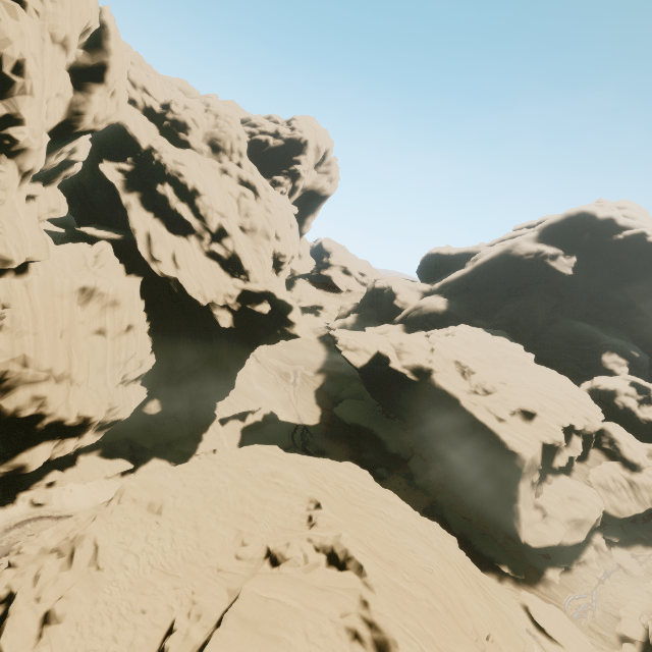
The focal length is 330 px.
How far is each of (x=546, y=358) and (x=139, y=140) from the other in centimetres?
7242

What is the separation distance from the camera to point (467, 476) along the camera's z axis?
36.2 m

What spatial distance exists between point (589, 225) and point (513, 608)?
76.7 m

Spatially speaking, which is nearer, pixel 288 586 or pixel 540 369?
pixel 288 586

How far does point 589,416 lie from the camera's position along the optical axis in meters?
42.1

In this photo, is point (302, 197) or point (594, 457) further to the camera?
point (302, 197)

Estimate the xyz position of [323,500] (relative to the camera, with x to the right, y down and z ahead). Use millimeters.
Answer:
(-159, 10911, 20359)

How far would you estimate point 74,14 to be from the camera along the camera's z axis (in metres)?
22.0

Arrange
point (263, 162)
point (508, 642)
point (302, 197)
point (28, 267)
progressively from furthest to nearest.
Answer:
point (302, 197), point (263, 162), point (28, 267), point (508, 642)

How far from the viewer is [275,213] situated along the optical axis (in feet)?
157

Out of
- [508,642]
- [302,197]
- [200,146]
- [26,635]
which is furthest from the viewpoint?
[302,197]

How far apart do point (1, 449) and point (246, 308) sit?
24.7 meters

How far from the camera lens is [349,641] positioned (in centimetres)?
1215

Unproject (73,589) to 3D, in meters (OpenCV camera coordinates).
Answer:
(-11.88, 12.41, 15.36)

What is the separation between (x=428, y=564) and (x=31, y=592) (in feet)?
67.4

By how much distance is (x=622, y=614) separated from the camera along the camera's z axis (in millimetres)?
28312

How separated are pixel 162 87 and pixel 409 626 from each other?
218 ft

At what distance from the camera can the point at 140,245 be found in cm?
3612

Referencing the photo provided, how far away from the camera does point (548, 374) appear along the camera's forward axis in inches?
1914

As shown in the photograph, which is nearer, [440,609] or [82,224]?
[440,609]

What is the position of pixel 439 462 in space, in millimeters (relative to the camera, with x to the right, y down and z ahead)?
(14035, 16805, 40281)

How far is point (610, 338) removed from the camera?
56.9m

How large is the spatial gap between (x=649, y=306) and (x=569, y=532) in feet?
170
